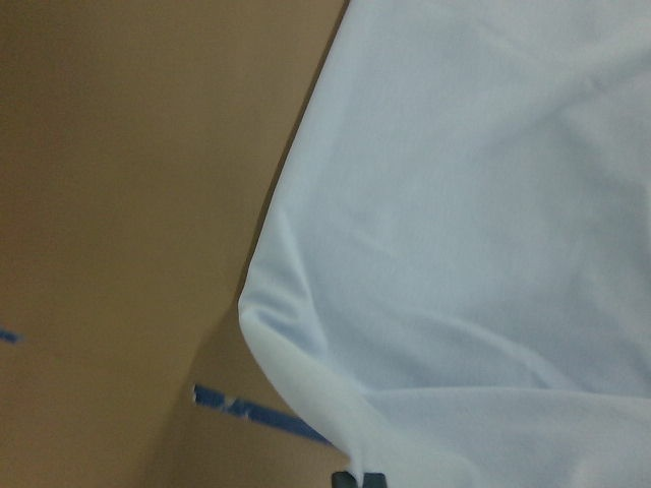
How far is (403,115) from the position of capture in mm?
303

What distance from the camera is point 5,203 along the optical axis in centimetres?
26.1

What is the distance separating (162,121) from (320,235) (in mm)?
115

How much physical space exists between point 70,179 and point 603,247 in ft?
1.134

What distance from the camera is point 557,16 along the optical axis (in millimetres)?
323

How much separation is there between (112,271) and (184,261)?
0.133 feet

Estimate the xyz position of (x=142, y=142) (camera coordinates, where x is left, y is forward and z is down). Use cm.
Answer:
(10.7, 27.6, -6.1)

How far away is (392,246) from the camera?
0.300 metres

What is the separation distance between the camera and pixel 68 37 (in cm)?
26.8

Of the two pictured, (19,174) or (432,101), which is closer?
(19,174)

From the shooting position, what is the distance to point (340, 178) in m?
0.297

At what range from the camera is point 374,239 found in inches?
11.74

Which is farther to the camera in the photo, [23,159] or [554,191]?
[554,191]

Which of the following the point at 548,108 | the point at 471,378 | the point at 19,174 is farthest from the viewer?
the point at 548,108

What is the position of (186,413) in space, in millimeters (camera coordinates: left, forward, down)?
(82, 278, 98)

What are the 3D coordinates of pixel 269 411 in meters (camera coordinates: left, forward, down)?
(0.034, 0.286, 0.099)

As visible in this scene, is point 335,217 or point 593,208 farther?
point 593,208

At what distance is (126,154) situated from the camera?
274 millimetres

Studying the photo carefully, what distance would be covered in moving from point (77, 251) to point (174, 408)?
0.348 ft

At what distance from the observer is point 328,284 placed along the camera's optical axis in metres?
0.288

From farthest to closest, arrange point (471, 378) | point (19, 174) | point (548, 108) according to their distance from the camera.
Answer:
1. point (548, 108)
2. point (471, 378)
3. point (19, 174)

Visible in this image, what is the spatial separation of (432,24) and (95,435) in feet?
1.063

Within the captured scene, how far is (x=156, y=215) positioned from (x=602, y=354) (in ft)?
1.003
